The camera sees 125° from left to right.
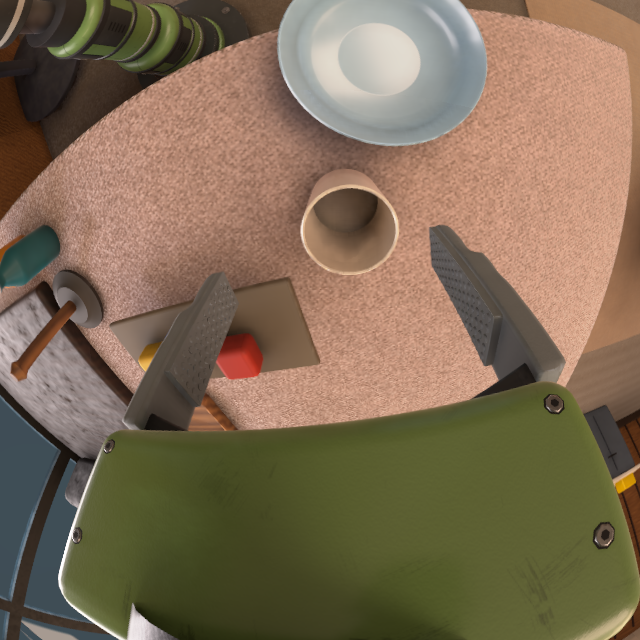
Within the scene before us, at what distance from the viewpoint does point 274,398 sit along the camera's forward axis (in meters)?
0.503

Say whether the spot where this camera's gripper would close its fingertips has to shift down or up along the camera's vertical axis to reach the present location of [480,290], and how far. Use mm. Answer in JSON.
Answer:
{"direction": "down", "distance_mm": 17}

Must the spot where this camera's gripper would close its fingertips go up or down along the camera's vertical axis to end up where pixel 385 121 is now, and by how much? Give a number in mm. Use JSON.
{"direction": "up", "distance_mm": 154}

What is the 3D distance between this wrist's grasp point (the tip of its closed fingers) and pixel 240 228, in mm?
204

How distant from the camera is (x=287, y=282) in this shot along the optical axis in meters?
0.272

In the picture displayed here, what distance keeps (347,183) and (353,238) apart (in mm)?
94

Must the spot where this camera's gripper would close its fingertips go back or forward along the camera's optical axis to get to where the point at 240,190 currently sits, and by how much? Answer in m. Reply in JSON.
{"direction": "forward", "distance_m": 0.138}

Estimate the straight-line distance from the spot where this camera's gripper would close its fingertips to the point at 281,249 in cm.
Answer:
19.5

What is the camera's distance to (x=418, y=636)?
0.019m

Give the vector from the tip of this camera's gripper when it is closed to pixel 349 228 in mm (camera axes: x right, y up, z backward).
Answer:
(28, 71, -157)

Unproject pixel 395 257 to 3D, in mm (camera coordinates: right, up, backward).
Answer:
(87, 72, -327)

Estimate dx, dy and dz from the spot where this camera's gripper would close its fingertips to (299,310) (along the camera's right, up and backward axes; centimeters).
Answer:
(-2.4, -1.7, -15.0)

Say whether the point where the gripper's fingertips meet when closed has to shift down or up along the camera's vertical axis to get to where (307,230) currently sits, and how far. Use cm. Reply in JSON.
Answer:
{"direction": "up", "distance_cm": 4.8}

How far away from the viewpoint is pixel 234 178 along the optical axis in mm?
273

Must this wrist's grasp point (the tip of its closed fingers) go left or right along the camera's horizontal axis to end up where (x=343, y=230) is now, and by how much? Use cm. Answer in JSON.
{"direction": "right", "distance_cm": 2.2}

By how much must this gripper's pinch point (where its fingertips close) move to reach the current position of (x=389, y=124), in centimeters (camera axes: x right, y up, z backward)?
(6.0, 15.0, -7.6)

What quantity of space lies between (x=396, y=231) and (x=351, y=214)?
0.297ft

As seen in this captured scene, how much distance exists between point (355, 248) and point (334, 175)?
0.072 metres

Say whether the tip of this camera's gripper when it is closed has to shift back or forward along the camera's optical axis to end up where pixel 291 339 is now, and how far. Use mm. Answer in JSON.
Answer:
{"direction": "forward", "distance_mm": 173}

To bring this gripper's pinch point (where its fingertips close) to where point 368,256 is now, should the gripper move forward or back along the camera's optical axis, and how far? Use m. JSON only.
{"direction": "forward", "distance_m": 0.107}
